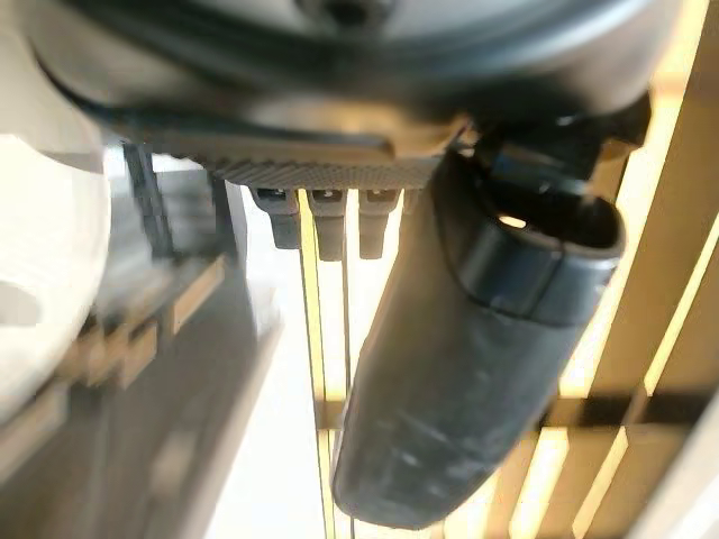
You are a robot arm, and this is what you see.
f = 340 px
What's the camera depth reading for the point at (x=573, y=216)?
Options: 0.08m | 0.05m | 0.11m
0.05m
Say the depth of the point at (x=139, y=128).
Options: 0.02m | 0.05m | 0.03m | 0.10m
0.05m
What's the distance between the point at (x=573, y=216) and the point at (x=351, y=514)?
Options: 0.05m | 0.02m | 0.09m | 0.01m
0.09m
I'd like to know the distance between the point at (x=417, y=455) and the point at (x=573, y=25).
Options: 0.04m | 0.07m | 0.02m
0.07m
